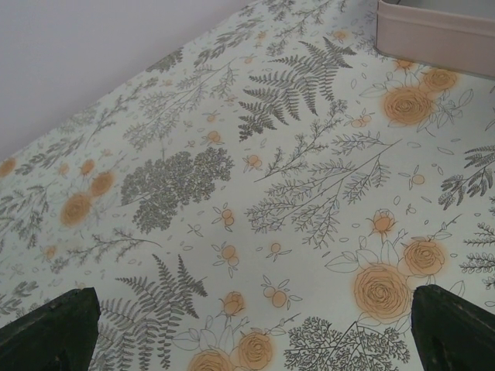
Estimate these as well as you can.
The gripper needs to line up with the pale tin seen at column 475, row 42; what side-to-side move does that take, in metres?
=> 0.184 m right.
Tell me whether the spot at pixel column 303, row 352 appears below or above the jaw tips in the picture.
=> Below.
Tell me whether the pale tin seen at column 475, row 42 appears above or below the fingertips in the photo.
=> Above.
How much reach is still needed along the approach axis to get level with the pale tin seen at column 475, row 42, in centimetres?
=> ~22.9 cm.
